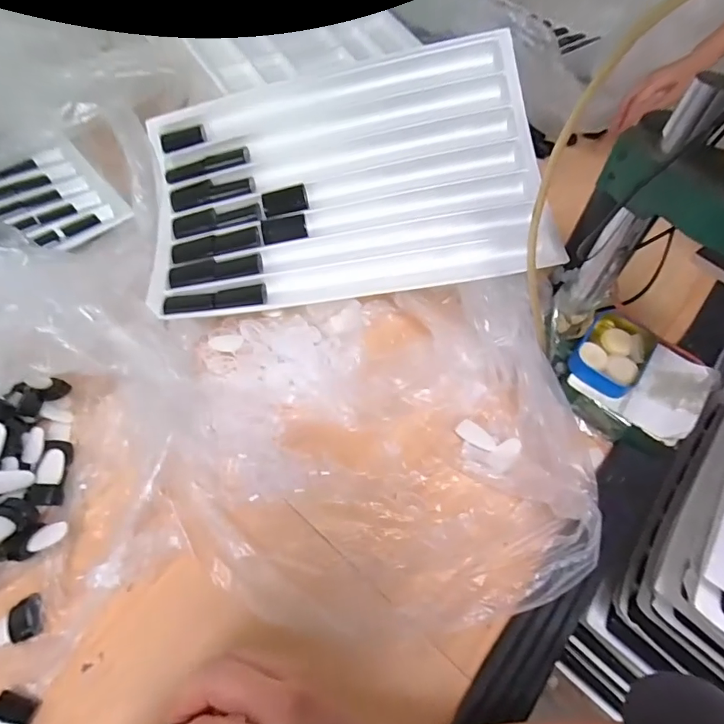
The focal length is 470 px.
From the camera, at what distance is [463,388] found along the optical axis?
531mm

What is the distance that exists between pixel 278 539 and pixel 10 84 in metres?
0.865

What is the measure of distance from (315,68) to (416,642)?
76.4 centimetres

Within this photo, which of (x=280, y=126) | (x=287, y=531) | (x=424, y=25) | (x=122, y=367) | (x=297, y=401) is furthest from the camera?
(x=424, y=25)

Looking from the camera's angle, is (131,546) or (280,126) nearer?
(131,546)

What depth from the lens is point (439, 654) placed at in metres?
0.393

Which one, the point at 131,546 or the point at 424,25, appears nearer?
the point at 131,546

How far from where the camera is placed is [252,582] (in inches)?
15.83

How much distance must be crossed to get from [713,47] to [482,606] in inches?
33.07

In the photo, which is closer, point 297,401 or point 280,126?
point 297,401

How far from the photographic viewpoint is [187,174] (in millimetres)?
666

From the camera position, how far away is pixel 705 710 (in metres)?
0.243

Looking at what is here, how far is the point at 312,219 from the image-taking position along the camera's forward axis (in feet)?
2.061

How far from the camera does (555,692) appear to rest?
0.644 meters

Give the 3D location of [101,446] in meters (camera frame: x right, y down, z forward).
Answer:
(-0.255, 0.083, 0.461)

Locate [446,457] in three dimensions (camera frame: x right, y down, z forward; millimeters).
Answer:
(88, 100, 495)

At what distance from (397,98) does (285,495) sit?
55.4 cm

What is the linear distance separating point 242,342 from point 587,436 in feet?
1.322

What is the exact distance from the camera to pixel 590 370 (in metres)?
0.498

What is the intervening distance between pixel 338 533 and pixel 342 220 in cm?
39.8

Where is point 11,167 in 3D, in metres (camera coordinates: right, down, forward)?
(-0.530, -0.295, 0.713)

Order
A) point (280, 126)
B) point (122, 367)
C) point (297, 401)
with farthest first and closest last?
point (280, 126) > point (297, 401) > point (122, 367)

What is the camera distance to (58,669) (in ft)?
1.214
